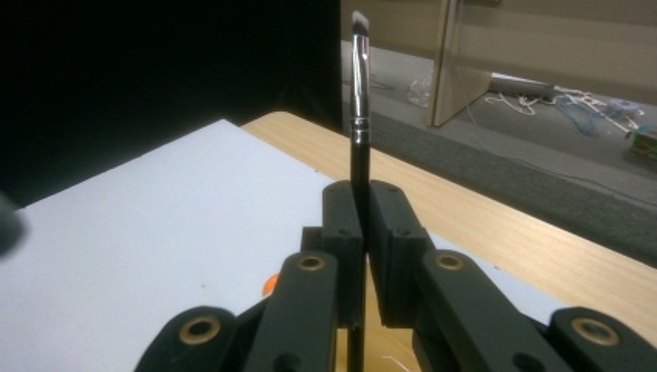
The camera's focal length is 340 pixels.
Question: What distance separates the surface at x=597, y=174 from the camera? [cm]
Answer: 143.5

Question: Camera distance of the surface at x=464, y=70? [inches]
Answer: 68.6

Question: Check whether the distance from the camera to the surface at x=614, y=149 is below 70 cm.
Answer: nope

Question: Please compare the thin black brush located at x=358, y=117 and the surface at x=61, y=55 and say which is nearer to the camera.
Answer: thin black brush located at x=358, y=117

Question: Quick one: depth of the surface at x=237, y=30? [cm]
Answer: 104.6

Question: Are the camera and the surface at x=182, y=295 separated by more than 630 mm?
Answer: nope

